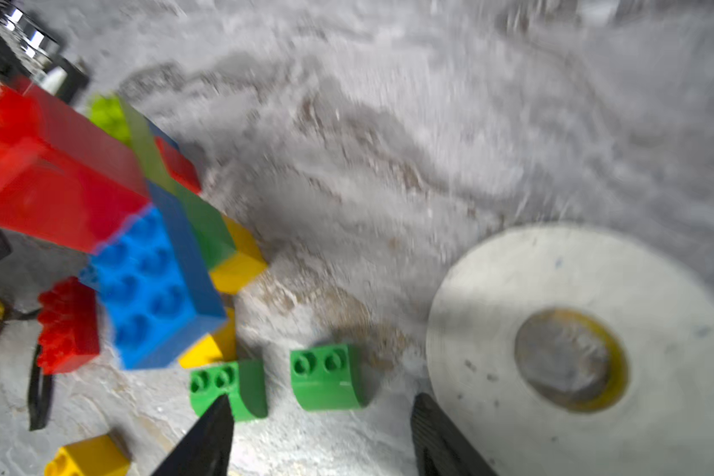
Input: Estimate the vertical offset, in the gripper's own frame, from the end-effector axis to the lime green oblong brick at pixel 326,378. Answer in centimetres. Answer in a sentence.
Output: Shift 2.8 centimeters down.
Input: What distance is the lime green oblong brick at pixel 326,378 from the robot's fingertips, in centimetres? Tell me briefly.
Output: 4.6 centimeters in a straight line.
